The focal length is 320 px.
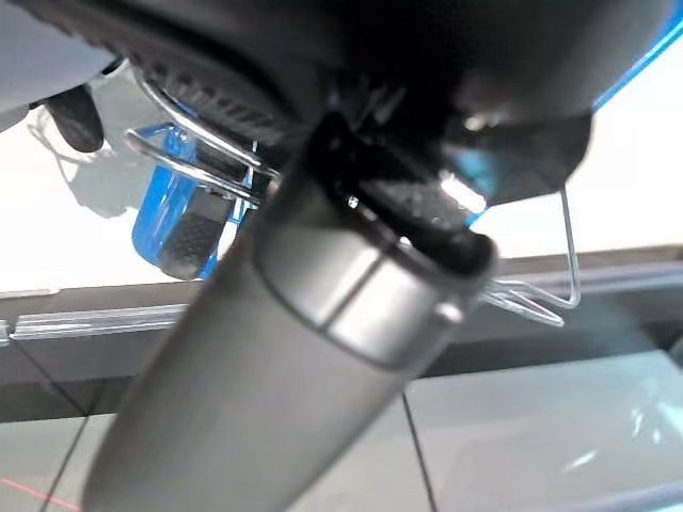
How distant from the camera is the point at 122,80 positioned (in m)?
0.452

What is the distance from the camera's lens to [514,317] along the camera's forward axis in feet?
2.380

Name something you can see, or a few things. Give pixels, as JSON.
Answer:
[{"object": "blue basket", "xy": [161, 207]}, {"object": "metal wire handle", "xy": [190, 169]}]

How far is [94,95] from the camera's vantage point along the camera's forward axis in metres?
0.457

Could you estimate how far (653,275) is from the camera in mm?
706

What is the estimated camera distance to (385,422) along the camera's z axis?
0.740 metres
